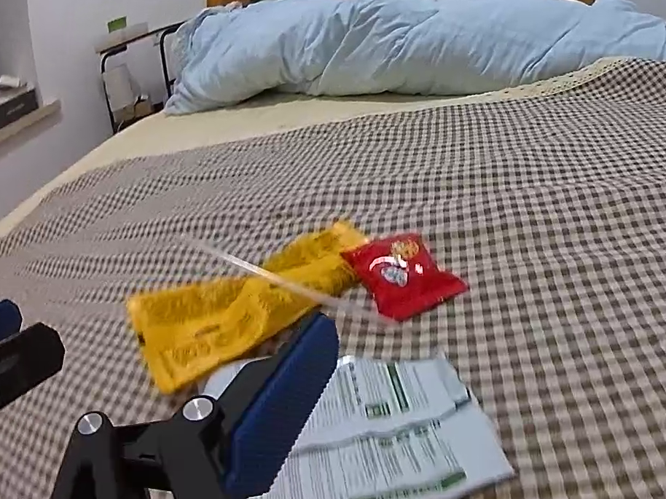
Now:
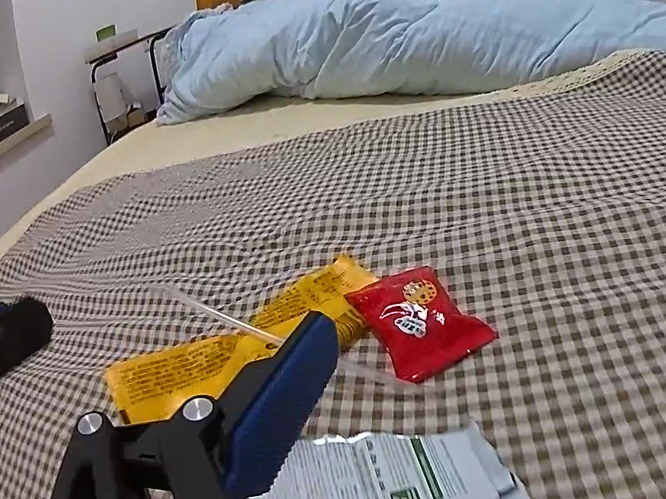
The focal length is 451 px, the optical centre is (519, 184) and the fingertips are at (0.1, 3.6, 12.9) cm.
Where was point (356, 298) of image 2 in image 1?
[350, 253]
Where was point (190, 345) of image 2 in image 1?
[202, 285]
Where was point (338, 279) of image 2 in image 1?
[335, 240]
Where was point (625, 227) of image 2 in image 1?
[589, 206]
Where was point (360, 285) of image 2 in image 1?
[353, 246]
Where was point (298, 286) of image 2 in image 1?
[300, 244]
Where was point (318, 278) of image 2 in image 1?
[318, 238]
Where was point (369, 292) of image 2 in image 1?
[361, 249]
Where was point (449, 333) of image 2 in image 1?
[427, 283]
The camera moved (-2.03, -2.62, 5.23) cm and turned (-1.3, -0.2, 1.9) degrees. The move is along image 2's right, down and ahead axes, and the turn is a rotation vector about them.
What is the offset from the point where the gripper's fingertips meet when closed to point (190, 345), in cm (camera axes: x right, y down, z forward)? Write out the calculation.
Match in image 1: (202, 285)
Lens distortion: too large to triangulate
Depth ~ 21.5 cm
Right of the camera ~ -20.9 cm
Down from the camera ~ 10.3 cm
From the fingertips = (right, down, depth) - fingertips = (-20.9, 10.3, 21.5) - (0.1, 3.6, 12.9) = (-21.0, 6.7, 8.6) cm
Is that point where the fingertips would close? no
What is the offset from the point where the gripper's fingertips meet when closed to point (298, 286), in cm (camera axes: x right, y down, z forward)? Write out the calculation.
Match in image 1: (300, 244)
Lens distortion: too large to triangulate
Depth ~ 29.4 cm
Right of the camera ~ -16.1 cm
Down from the camera ~ 7.5 cm
From the fingertips = (right, down, depth) - fingertips = (-16.1, 7.5, 29.4) - (0.1, 3.6, 12.9) = (-16.2, 3.9, 16.5) cm
Is that point where the fingertips would close? no
